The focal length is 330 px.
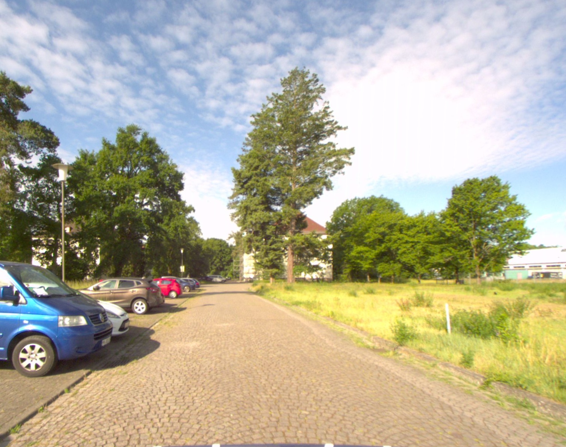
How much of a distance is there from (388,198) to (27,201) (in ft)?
209

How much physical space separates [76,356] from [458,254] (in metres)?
39.6

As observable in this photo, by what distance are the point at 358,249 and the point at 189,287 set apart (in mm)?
27938

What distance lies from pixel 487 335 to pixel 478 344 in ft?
0.94

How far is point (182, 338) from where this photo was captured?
8514 mm

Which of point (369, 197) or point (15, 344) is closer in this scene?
point (15, 344)

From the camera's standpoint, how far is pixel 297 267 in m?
47.0

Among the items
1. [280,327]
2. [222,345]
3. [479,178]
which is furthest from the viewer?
[479,178]

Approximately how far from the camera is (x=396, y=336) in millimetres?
7454

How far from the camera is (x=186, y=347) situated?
24.7 feet

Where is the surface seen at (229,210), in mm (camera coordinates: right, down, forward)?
(-8457, -1912, 51368)

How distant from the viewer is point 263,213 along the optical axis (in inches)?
1816

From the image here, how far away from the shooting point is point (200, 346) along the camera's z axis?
751 cm

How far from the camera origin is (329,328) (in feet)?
36.3

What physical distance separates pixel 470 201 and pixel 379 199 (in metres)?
36.2

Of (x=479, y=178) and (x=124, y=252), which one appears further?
(x=124, y=252)

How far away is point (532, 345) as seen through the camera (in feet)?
23.5

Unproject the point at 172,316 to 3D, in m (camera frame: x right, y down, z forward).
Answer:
(-4.79, 3.99, 13.54)

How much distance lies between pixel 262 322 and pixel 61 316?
24.9ft

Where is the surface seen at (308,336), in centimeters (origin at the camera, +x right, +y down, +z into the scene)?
(66, 312, 922)

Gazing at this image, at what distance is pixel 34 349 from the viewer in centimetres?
442

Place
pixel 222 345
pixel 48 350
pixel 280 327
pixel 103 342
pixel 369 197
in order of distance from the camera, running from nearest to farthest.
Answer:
pixel 48 350 → pixel 103 342 → pixel 222 345 → pixel 280 327 → pixel 369 197
